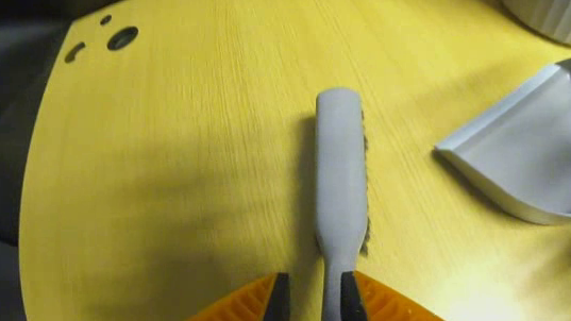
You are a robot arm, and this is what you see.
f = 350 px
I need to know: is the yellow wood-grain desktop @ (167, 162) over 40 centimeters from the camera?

nope

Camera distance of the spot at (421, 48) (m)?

0.298 meters

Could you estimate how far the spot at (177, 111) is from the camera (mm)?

305 millimeters

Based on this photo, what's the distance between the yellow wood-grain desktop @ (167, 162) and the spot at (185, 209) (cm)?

5.3 centimeters

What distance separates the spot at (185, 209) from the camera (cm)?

26.0 centimeters

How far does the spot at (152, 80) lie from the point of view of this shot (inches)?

12.8 inches

